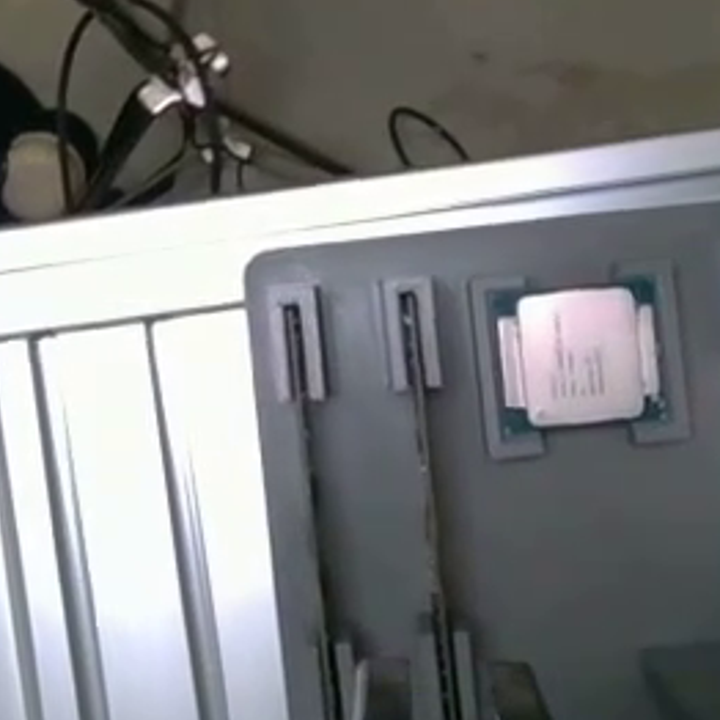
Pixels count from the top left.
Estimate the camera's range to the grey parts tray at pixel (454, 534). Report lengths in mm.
351 mm
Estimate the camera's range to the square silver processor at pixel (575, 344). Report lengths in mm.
342 mm
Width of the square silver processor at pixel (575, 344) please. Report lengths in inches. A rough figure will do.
2 in
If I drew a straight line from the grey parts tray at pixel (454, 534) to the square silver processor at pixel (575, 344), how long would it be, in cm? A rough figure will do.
7 cm
